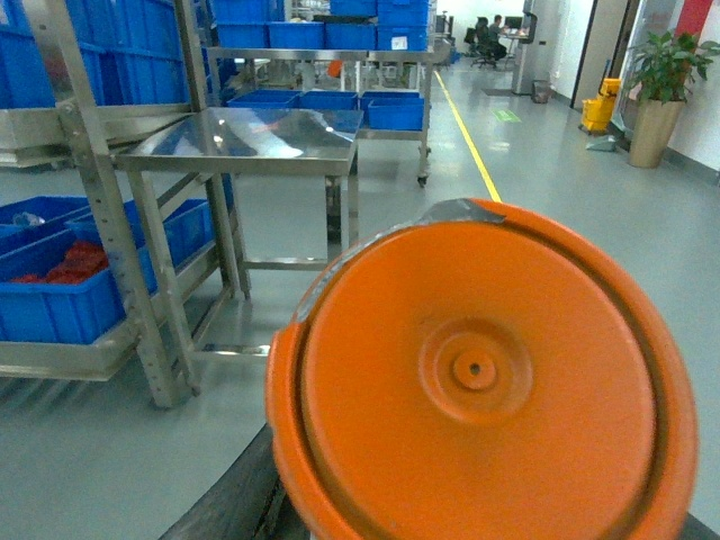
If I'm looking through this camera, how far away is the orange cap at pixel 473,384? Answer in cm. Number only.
7.8
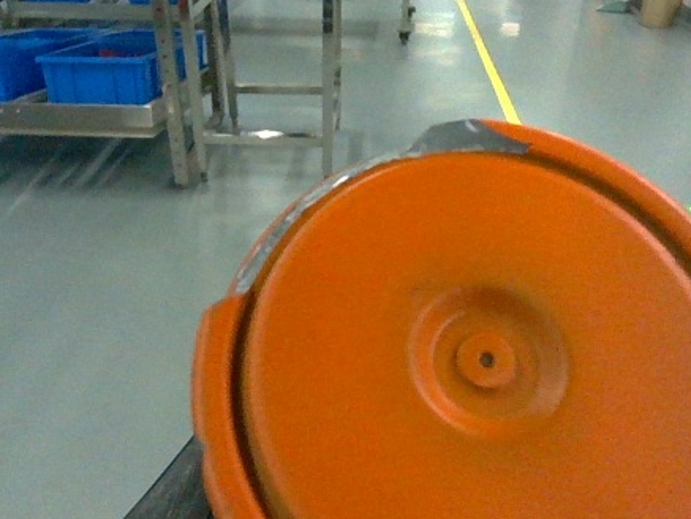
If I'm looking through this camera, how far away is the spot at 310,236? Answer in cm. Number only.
7.6
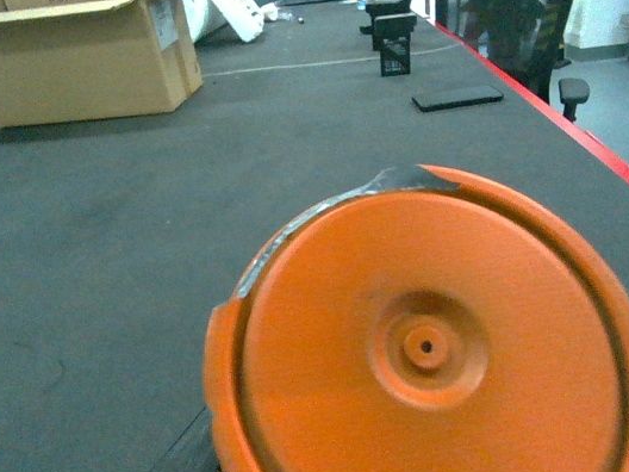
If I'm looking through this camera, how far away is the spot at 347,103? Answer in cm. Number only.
106.4
